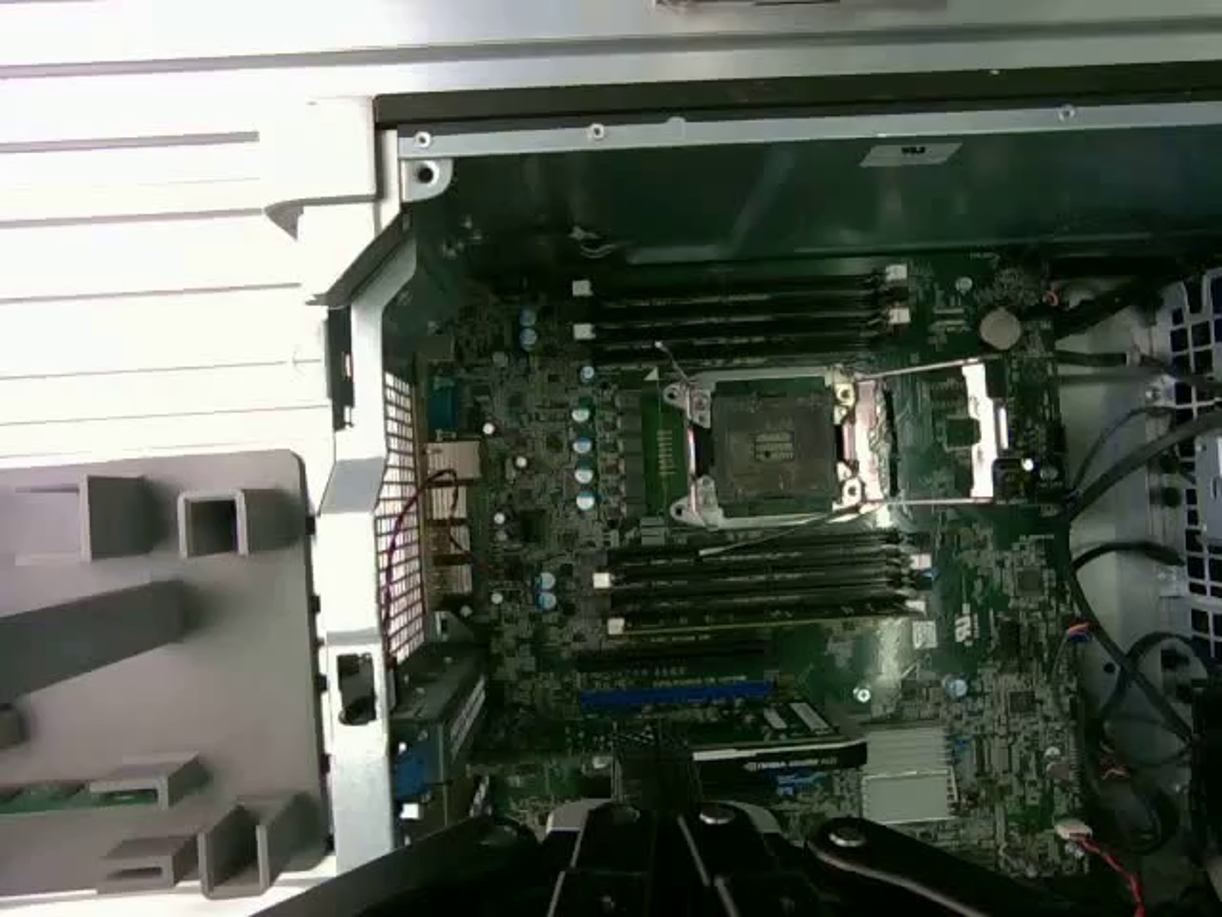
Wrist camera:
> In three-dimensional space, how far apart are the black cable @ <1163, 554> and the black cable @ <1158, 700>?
Approx. 7.5 cm.
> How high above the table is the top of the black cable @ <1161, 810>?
Approx. 2.3 cm.
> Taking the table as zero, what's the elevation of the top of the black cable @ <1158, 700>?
Approx. 3.6 cm.
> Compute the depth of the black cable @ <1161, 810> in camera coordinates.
Approx. 35.6 cm.
